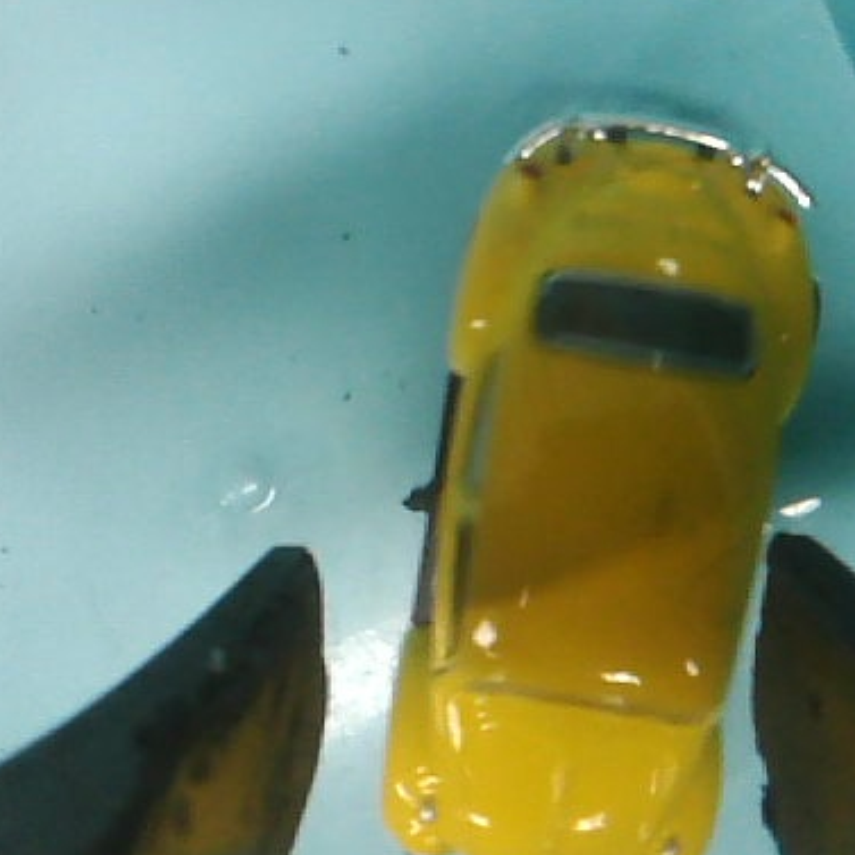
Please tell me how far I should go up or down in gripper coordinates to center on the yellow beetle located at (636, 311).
up: 3.2 centimeters
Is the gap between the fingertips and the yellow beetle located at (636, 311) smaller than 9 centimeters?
yep
